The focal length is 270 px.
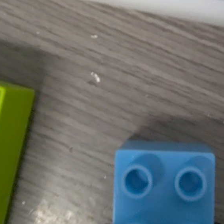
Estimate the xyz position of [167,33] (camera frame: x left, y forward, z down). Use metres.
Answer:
(-0.022, 0.099, -0.029)

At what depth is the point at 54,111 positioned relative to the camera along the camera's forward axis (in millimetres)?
111

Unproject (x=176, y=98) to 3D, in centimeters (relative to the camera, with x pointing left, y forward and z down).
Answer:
(-2.5, 10.0, -0.5)

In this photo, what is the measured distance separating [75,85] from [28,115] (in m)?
0.021

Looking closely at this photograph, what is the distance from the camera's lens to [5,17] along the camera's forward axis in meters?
0.113

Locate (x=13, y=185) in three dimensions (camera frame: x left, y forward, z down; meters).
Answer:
(0.036, 0.116, 0.026)

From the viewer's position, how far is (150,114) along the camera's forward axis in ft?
0.336

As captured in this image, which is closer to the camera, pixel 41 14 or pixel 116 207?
pixel 116 207

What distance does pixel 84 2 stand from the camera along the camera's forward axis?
0.347 ft

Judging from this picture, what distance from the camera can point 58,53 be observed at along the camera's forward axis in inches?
4.30

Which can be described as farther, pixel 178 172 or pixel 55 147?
pixel 55 147

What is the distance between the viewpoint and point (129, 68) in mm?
103

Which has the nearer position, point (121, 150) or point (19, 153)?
point (121, 150)

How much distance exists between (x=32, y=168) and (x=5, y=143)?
19 mm

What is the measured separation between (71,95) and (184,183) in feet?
0.177

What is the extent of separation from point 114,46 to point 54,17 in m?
0.026

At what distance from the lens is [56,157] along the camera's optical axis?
0.112 m

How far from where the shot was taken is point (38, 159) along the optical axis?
113 millimetres

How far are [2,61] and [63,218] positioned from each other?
0.062 meters

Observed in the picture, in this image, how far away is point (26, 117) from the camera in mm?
107
